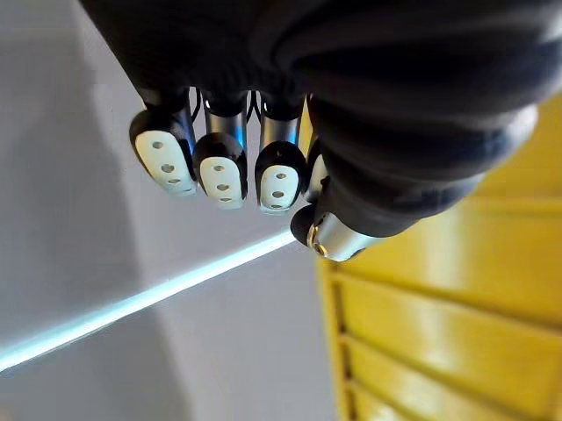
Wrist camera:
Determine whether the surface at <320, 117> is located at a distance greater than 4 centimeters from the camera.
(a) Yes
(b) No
a
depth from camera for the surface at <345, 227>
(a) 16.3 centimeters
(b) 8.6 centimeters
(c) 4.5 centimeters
b
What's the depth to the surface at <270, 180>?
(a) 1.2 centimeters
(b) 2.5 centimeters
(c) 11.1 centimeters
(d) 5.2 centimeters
c
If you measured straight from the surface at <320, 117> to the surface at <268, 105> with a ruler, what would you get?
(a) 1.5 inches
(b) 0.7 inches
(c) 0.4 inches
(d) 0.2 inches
a
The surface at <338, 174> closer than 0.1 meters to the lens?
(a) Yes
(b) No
a
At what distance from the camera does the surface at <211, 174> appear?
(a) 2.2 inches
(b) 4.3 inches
b
